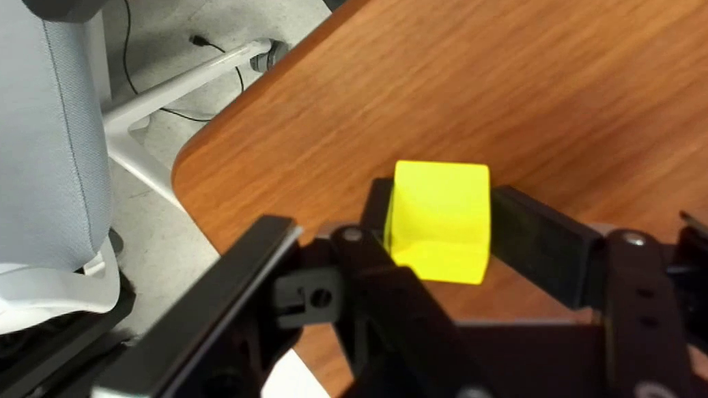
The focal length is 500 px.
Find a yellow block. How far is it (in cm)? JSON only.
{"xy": [440, 224], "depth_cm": 14.3}
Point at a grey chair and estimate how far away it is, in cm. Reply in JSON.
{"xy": [7, 131], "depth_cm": 56.4}
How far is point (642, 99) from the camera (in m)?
0.14
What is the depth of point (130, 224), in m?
1.09
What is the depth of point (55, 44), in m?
0.54
